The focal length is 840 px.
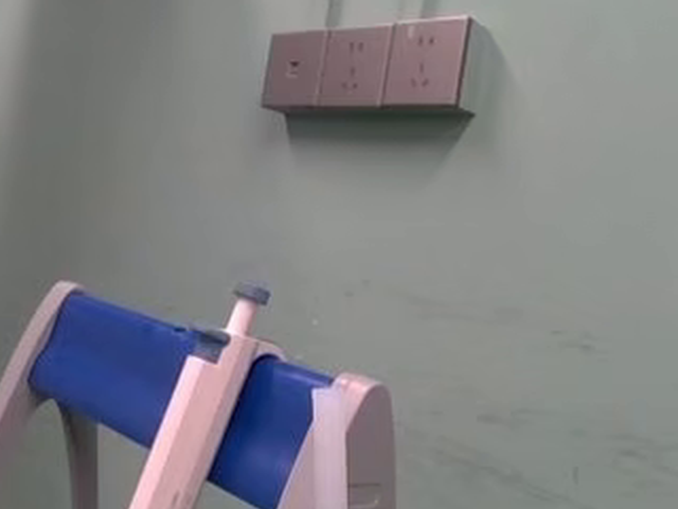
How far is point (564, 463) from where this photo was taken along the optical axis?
713mm

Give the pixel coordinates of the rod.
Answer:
(331,507)

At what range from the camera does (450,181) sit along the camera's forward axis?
817 mm

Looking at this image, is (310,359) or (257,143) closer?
(310,359)

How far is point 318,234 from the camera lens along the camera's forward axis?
91.4 cm

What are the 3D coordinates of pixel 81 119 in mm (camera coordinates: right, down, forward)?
(-392, -205, 1241)

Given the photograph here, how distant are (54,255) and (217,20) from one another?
451 millimetres

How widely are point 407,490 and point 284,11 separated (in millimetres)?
562

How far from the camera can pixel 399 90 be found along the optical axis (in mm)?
821

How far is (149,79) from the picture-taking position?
1.14 metres

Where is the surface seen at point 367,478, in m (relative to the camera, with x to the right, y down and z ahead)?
(0.012, 0.101, 0.379)

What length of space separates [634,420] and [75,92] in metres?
0.95

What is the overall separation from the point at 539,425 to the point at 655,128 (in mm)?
267

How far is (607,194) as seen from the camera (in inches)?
28.35

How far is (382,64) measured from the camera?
0.84 meters

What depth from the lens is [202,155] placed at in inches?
41.56

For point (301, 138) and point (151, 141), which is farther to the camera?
point (151, 141)

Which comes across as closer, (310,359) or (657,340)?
(657,340)
